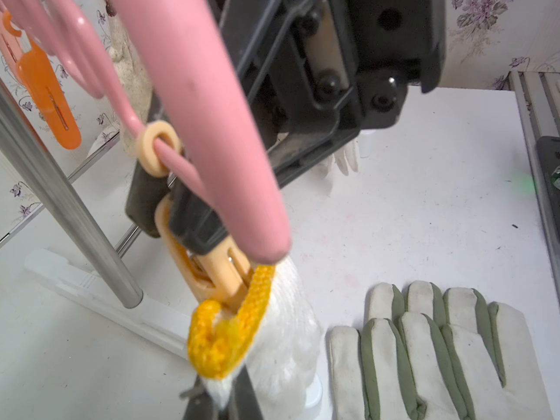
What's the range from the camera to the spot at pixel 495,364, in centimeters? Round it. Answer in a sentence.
In camera coordinates, the spot at pixel 495,364 has a depth of 30 centimeters.
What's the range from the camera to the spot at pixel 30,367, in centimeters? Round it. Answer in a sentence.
In camera coordinates, the spot at pixel 30,367 has a depth of 29 centimeters.
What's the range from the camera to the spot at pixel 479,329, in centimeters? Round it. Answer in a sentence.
In camera coordinates, the spot at pixel 479,329 has a depth of 33 centimeters.
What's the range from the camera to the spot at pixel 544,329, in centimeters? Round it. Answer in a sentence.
In camera coordinates, the spot at pixel 544,329 has a depth of 34 centimeters.
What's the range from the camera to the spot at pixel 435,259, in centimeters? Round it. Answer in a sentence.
In camera coordinates, the spot at pixel 435,259 has a depth of 39 centimeters.
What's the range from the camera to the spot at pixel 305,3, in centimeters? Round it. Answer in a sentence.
In camera coordinates, the spot at pixel 305,3 has a depth of 8 centimeters.
